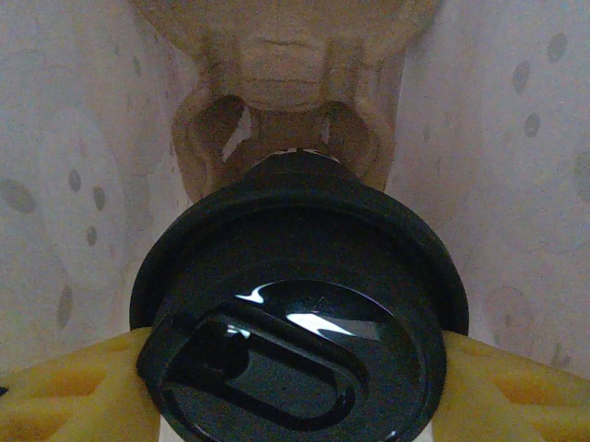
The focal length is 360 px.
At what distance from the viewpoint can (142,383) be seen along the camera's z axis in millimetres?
78

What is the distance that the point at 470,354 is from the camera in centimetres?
7.9

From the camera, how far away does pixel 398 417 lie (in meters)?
0.08

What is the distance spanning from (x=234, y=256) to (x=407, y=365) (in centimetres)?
4.1

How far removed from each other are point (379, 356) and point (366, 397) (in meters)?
0.01

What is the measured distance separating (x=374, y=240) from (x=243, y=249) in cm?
2.8

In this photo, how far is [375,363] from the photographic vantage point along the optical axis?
73mm

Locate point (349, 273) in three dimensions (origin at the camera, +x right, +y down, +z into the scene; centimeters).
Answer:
(1.0, 0.9, 6.6)

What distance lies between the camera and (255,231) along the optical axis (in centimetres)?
7.5

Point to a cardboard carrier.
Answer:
(277, 110)

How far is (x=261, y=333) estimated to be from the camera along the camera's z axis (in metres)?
0.07

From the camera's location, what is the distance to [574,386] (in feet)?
0.21

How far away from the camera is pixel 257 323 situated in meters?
0.07

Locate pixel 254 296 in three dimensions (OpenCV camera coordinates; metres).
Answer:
(-0.007, 0.014, 0.068)

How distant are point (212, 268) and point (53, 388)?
0.128 ft
